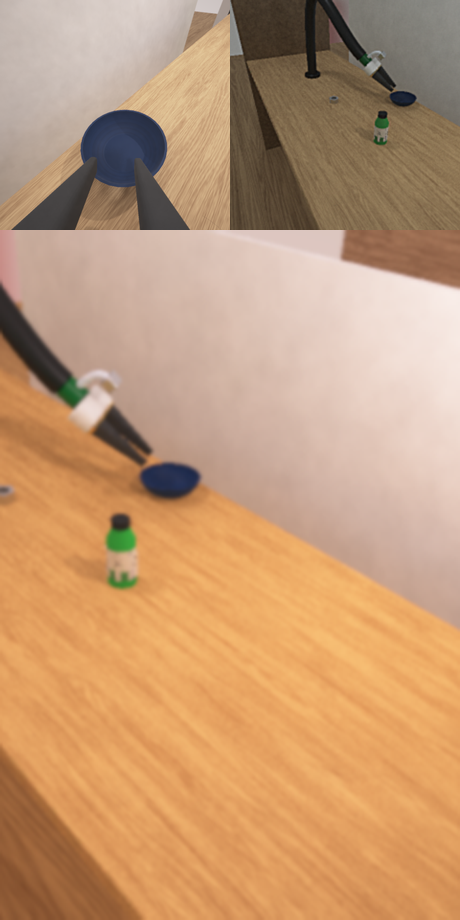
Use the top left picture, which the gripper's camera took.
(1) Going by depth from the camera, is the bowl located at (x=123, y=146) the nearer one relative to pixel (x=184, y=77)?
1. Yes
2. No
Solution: 1
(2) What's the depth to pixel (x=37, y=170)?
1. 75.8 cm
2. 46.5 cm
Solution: 2
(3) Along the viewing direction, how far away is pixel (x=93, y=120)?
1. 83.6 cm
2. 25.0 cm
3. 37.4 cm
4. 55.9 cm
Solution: 4
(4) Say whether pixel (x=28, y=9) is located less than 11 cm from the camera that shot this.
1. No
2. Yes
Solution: 1
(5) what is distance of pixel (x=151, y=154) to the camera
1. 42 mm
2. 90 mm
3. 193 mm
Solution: 3
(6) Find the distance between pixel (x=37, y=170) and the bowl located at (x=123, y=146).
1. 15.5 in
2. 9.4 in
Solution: 1
